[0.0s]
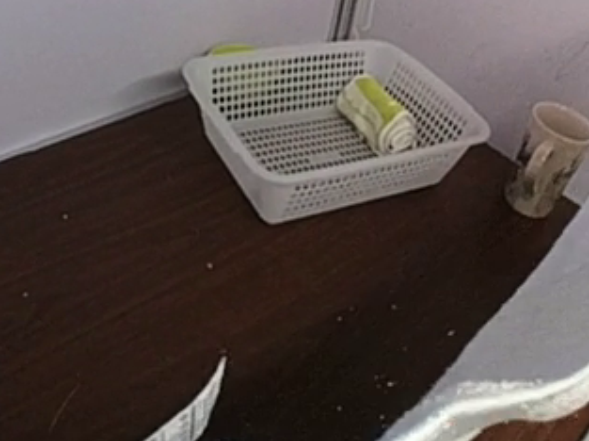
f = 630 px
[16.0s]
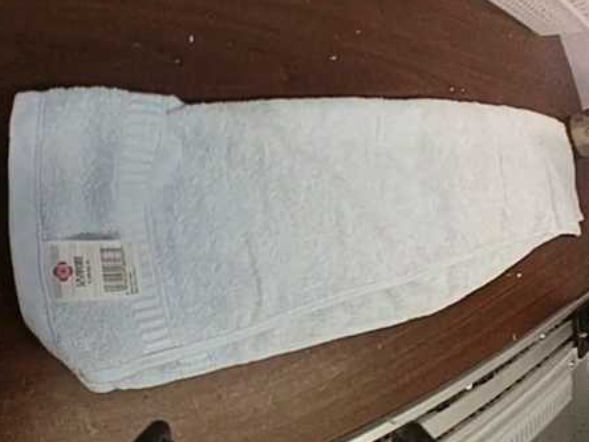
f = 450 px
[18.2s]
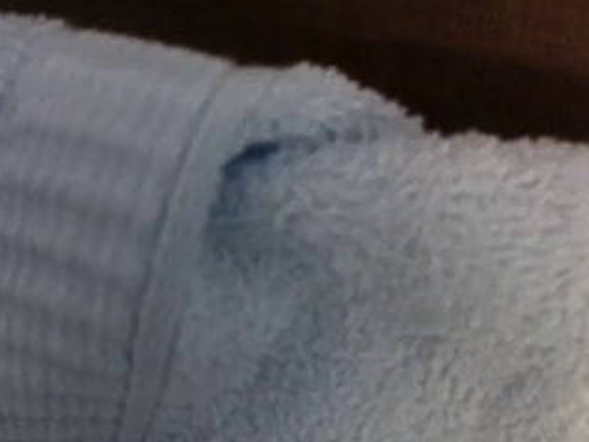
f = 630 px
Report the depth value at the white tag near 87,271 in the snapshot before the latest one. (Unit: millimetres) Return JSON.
{"estimate_mm": 204}
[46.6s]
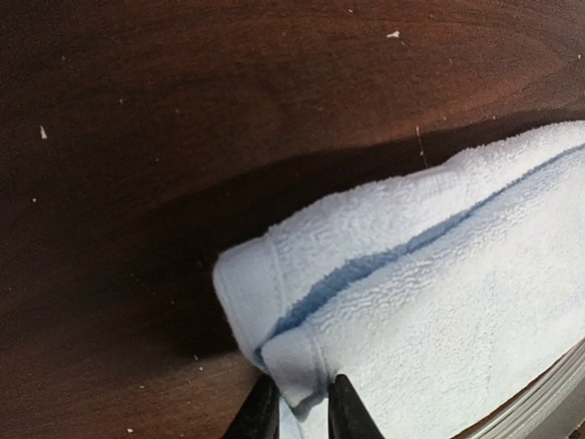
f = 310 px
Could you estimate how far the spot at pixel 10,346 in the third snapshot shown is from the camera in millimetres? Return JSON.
{"estimate_mm": 75}
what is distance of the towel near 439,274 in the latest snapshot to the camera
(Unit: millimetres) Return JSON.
{"estimate_mm": 94}
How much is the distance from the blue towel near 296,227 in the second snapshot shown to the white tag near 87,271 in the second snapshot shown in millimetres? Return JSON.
{"estimate_mm": 139}
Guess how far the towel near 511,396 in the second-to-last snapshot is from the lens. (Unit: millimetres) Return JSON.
{"estimate_mm": 81}
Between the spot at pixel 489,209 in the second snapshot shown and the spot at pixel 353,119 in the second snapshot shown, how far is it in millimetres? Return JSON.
{"estimate_mm": 194}
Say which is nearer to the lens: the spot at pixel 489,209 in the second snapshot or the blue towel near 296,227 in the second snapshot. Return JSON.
{"estimate": "blue towel near 296,227 in the second snapshot"}
